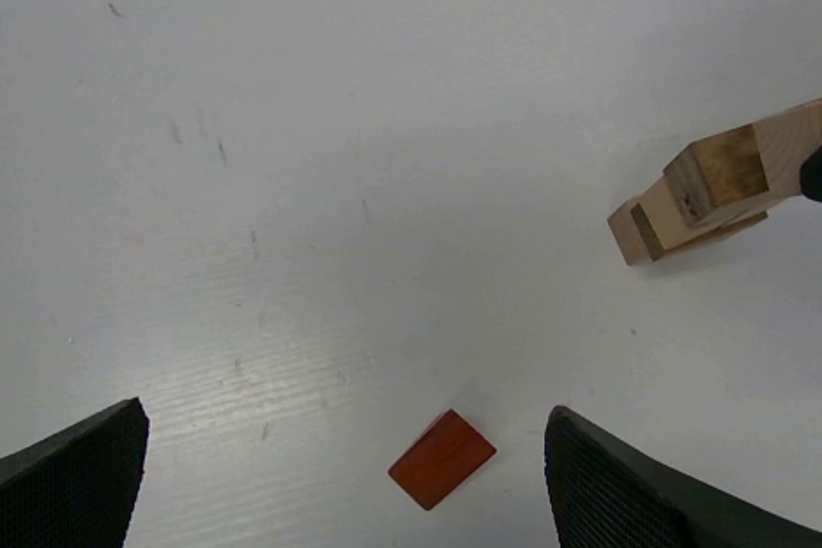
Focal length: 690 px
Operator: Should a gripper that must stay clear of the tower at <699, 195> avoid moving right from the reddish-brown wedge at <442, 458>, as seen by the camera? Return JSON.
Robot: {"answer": "yes"}
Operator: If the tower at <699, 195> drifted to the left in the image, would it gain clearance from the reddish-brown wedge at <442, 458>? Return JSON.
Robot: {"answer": "no"}
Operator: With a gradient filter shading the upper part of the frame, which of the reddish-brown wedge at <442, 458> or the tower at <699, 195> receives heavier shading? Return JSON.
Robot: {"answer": "the tower"}
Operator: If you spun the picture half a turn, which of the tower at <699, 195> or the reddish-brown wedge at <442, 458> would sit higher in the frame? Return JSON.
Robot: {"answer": "the reddish-brown wedge"}
